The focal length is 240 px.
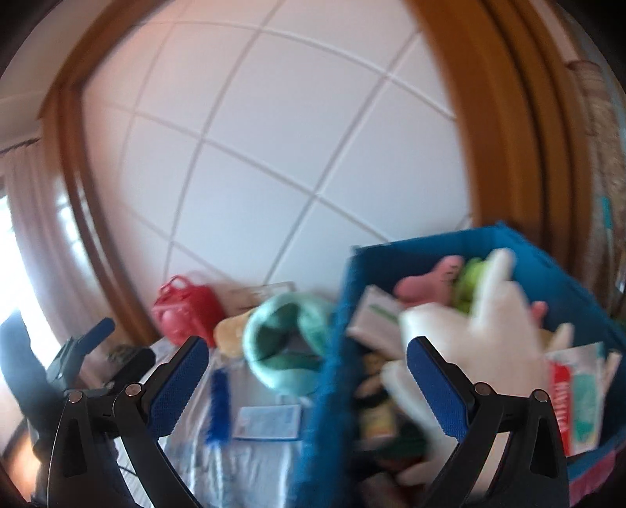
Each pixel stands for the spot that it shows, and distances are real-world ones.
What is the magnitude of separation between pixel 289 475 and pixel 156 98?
1.22 m

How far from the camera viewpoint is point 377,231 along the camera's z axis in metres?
0.69

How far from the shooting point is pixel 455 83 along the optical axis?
0.36 m

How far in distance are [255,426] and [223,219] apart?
641mm

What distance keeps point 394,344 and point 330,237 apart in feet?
1.54

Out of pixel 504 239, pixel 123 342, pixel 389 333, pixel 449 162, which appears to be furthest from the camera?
pixel 123 342

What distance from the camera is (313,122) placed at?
58.9 cm

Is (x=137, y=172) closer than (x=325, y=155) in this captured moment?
No

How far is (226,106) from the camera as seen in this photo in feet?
1.99

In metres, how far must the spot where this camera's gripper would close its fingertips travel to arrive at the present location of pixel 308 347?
0.51

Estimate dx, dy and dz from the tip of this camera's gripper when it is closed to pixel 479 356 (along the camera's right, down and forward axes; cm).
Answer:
(15.3, 4.3, 3.7)

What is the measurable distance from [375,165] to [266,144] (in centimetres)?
32.0

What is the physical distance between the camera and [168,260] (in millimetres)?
913

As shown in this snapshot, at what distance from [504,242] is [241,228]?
30.33 inches

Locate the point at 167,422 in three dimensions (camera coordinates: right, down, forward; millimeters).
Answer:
(-51, 56, 64)

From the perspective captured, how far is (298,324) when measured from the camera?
0.60m

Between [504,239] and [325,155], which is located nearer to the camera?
[504,239]

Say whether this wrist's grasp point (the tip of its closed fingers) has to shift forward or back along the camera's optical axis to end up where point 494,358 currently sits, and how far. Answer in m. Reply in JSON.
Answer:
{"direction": "forward", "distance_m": 0.029}

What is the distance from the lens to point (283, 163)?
65.9 cm

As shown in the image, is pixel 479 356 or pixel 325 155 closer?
pixel 479 356

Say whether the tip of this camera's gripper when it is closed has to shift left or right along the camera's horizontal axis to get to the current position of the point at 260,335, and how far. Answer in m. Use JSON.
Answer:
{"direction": "left", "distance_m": 0.120}

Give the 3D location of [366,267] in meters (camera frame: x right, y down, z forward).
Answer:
(0.146, 0.000, 0.594)

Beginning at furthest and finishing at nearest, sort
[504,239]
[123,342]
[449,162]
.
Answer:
[123,342] > [449,162] > [504,239]

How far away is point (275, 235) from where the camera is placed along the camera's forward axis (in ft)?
2.51

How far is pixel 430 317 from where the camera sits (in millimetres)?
225

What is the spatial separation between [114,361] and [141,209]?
2.859 ft

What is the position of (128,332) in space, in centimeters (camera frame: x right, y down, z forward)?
(-98.2, 35.7, 103.3)
